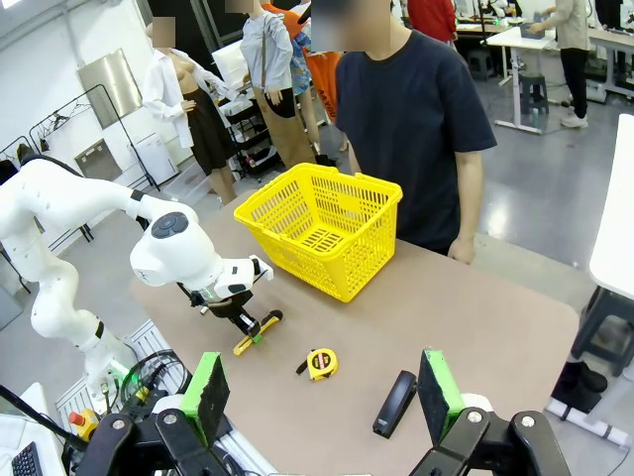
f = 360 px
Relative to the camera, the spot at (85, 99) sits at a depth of 3.32 m.
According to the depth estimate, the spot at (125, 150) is 3.94 m from the camera.
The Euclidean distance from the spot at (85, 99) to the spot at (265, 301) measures 3.99 m.
